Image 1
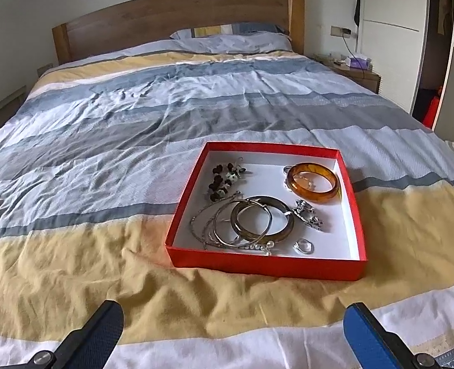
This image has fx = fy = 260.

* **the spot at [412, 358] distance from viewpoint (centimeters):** 5.2
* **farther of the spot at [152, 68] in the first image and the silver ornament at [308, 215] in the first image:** spot at [152, 68] in the first image
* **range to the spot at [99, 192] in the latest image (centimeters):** 37.9
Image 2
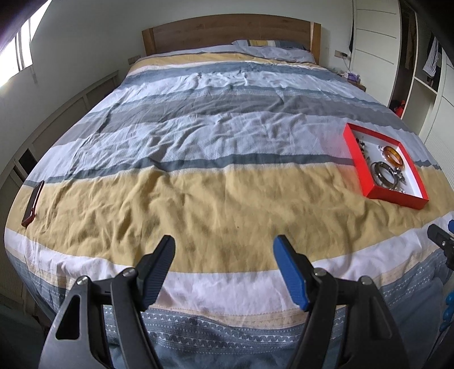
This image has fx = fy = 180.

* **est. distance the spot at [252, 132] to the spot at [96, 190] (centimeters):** 34.5
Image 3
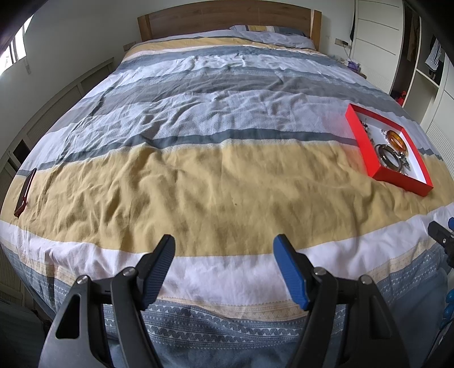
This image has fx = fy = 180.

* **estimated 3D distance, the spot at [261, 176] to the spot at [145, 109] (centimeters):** 32.3
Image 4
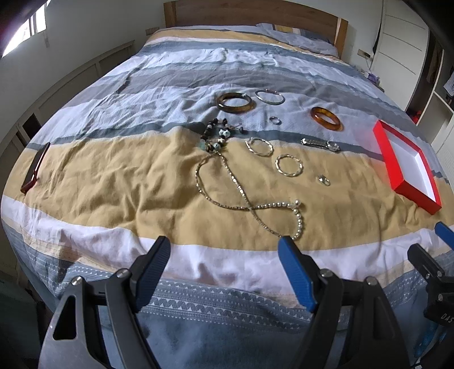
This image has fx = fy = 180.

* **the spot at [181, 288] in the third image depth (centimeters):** 14.6
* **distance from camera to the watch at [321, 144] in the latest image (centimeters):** 26.1
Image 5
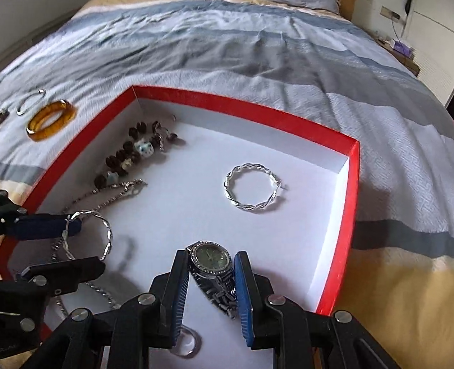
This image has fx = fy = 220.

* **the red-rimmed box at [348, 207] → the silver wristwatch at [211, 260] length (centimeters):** 8.5
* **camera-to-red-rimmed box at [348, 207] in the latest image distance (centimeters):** 11.7
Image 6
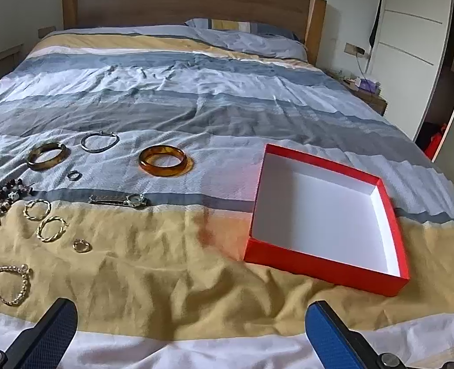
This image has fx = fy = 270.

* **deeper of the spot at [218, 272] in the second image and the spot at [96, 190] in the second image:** spot at [96, 190] in the second image
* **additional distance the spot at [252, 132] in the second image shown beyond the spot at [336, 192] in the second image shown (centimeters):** 11.5
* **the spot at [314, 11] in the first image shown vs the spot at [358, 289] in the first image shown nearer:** spot at [358, 289] in the first image shown
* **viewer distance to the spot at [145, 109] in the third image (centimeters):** 35.0
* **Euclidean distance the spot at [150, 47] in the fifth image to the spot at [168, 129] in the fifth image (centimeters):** 27.8
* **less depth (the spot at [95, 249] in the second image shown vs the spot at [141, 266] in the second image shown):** spot at [141, 266] in the second image shown
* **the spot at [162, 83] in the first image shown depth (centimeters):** 91.5
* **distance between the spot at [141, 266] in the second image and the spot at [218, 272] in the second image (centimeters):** 12.2
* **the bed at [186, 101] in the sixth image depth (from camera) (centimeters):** 63.4
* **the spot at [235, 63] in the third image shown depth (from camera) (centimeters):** 55.4
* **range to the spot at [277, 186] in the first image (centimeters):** 36.0
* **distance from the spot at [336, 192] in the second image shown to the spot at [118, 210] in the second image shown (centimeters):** 35.5
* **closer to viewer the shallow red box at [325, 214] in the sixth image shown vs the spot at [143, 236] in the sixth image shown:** spot at [143, 236] in the sixth image shown
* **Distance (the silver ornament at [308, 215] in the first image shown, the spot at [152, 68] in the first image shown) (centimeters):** 119.3
